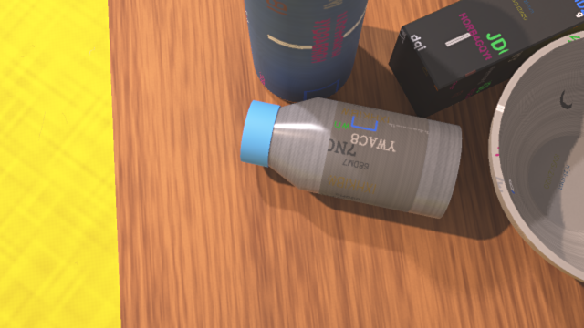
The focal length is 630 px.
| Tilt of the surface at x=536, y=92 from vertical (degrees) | 32 |
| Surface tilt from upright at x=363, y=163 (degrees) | 64 |
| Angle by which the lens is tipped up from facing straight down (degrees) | 15 |
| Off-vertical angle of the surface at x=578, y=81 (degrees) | 33 |
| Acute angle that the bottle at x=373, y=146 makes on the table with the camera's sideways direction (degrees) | 12 |
